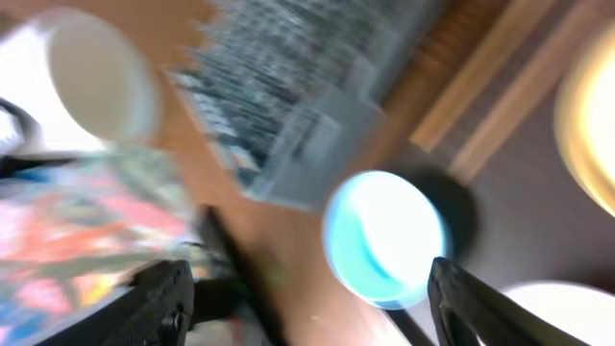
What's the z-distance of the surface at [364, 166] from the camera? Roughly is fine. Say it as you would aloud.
three hundred seventy-eight millimetres
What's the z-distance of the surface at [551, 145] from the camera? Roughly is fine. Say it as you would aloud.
two hundred forty-six millimetres
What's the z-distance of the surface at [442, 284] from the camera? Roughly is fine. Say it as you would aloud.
eighty-five millimetres
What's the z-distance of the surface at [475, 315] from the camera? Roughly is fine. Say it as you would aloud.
seventy millimetres
